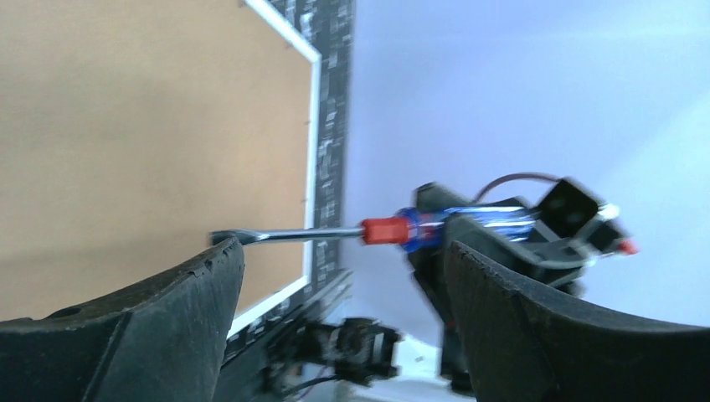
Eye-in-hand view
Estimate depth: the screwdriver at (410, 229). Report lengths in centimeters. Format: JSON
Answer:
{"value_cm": 18.4}
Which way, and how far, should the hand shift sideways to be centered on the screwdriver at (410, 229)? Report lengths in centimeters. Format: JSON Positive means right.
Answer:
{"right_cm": 3.4}
